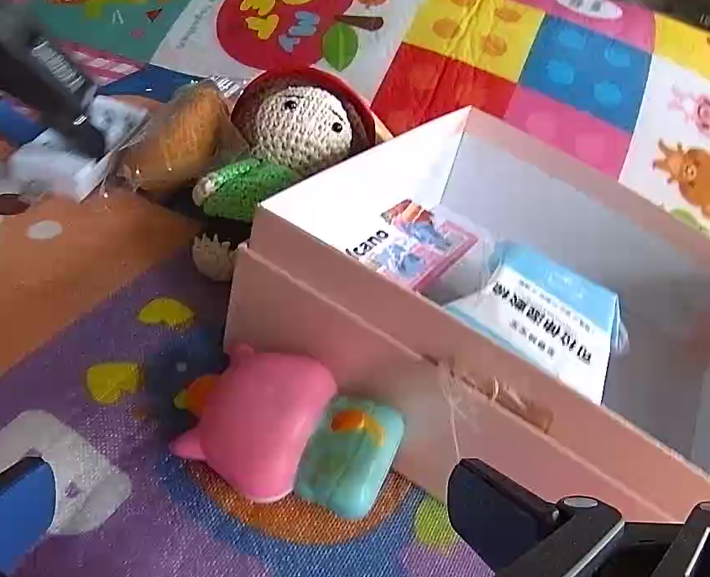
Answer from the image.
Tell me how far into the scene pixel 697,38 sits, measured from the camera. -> About 511mm.
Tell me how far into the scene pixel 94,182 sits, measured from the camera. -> About 277mm.
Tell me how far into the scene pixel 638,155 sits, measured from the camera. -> About 441mm.
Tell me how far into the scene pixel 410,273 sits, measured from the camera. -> About 271mm.
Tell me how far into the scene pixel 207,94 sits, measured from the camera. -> About 315mm.
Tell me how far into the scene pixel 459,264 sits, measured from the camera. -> About 287mm.
